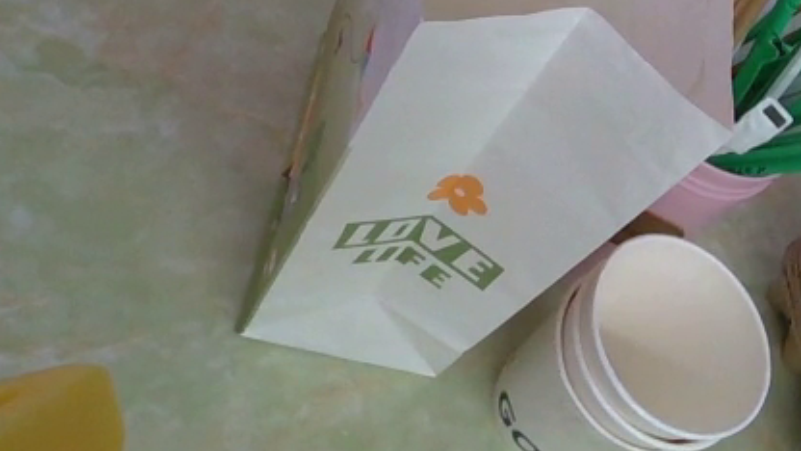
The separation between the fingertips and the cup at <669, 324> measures 11.9 inches.
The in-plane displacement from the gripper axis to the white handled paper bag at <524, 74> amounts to 0.3 inches right and 1.1 inches down.
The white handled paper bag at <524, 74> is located 5.8 inches from the end effector's fingertips.
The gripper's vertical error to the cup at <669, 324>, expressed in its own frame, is 7.8 inches down.
